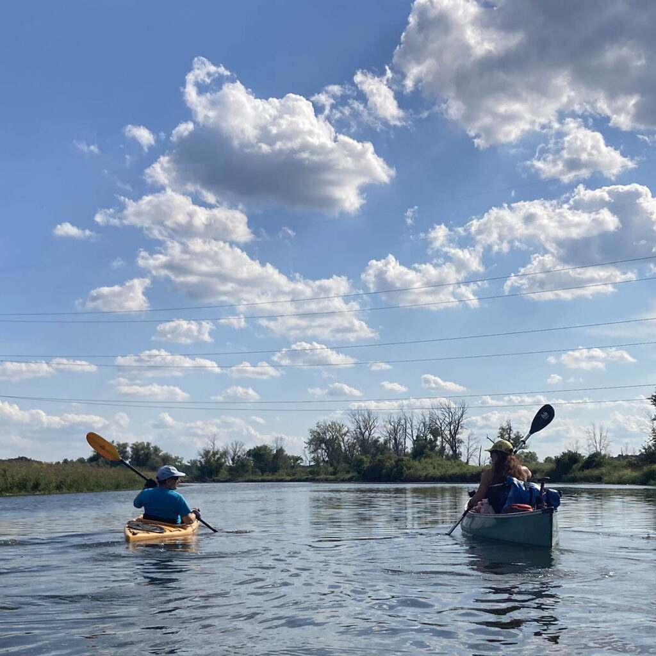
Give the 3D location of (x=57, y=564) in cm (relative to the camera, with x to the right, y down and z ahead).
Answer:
(-445, 388, 1171)

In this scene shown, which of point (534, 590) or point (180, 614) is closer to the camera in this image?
point (180, 614)

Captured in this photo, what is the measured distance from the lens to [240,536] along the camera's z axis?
16.8 metres

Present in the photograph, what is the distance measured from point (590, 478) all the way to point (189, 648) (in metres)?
58.4

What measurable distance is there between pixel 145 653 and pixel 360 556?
7.34 m

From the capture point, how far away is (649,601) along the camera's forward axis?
26.6 feet

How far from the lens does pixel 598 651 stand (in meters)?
5.93

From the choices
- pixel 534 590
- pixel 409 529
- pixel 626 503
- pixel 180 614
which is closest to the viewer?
pixel 180 614

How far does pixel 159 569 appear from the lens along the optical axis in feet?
35.7

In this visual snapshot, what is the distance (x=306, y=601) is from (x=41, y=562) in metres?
5.85

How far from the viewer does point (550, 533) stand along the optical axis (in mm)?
12539

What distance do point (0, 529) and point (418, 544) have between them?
11.5m

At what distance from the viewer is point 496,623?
6.98m

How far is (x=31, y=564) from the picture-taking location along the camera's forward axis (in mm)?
11656

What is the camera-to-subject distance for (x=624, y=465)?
192 ft

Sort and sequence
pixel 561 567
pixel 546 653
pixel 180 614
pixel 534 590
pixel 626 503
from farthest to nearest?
pixel 626 503, pixel 561 567, pixel 534 590, pixel 180 614, pixel 546 653

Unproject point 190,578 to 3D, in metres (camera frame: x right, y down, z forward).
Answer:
(-1.95, 3.54, 10.09)

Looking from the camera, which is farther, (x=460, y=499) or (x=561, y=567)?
(x=460, y=499)

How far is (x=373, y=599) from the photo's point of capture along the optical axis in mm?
8320

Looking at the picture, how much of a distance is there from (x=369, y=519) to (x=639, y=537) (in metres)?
8.57

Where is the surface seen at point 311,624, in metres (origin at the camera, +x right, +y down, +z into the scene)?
(-0.17, 2.92, 7.02)

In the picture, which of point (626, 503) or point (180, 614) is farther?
point (626, 503)

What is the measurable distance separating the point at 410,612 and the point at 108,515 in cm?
1923
